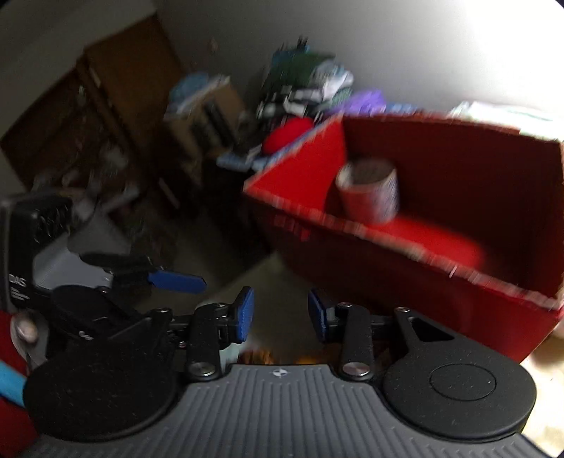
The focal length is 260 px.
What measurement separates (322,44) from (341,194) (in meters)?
0.801

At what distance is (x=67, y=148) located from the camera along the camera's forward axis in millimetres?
1845

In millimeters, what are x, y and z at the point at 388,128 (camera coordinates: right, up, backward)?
(134, 124, -291)

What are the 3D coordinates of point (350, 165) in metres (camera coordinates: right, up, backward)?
(0.098, 0.088, -0.356)

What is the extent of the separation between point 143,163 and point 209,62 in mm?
1172

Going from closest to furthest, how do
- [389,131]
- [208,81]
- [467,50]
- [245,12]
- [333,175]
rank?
[389,131]
[333,175]
[467,50]
[245,12]
[208,81]

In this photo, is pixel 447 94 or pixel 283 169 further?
pixel 447 94

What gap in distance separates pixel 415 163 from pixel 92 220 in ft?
6.123

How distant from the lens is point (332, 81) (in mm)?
681

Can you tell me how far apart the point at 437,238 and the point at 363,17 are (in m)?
0.735

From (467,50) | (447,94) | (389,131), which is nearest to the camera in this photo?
(389,131)

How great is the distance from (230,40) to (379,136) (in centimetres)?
140.9

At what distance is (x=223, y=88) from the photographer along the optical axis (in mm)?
1137

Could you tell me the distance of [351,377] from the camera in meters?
0.053

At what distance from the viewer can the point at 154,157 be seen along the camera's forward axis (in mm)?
2096

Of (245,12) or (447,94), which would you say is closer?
(447,94)

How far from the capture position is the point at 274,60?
102.0 centimetres

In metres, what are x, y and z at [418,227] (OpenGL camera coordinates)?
(0.180, 0.001, -0.311)

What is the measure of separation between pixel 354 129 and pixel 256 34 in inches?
43.42

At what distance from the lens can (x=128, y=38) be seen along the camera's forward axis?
156.9 centimetres

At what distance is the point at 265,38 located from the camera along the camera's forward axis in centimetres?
101.5

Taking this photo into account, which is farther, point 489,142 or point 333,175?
point 333,175

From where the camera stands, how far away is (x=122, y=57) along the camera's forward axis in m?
1.615
